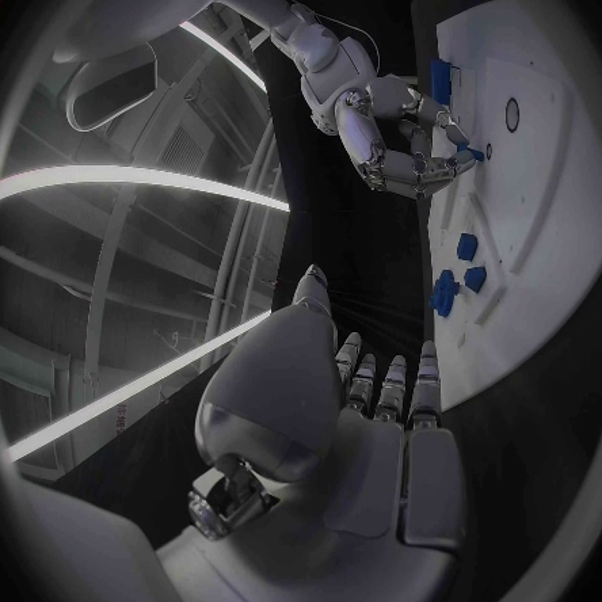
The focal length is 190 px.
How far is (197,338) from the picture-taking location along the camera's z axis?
2.570 metres

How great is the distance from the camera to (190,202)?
6.833ft

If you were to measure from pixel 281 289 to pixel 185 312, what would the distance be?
153.0 cm

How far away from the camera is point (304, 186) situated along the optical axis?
159.3 centimetres

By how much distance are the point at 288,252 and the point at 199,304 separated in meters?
1.555

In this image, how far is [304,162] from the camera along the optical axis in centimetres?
143.8

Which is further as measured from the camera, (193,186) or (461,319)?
(193,186)

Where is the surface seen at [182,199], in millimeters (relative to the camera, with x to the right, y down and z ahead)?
(-1552, -1039, 1974)

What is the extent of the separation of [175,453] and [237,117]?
3590 mm

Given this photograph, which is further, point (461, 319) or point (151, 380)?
point (151, 380)

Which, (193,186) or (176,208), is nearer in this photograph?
(193,186)

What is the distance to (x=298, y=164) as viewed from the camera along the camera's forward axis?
1.478 meters

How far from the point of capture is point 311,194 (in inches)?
63.44

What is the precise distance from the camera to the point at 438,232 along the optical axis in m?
0.277

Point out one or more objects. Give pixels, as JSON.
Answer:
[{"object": "board", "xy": [548, 172]}]

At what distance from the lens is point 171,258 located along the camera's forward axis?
1.948 meters

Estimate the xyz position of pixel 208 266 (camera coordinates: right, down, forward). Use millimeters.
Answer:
(-1358, -398, 2482)

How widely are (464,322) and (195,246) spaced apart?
9.012ft
